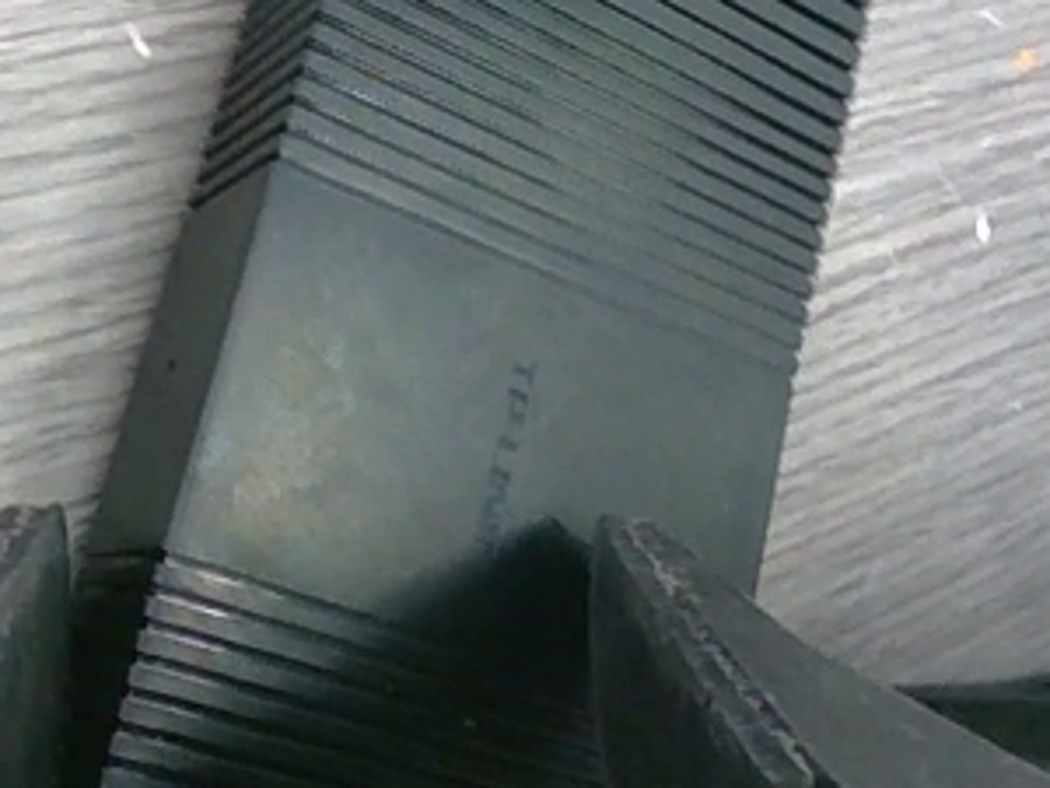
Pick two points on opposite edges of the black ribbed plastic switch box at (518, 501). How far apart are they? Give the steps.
True span ≈ 6.8 cm
Edges: (121, 426), (761, 547)
Apparent span = √((761 - 121)² + (547 - 426)²) = 651 px
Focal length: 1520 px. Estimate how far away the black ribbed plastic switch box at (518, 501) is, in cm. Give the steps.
Depth = focal length · true span / apparent span = 1520 · 6.8 / 651 = 15.9 cm
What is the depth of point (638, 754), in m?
0.125
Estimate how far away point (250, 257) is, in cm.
14.0
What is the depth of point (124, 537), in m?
0.143
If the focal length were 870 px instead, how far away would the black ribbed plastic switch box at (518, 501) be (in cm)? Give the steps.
Depth = focal length · true span / apparent span = 870 · 6.8 / 651 = 9.1 cm
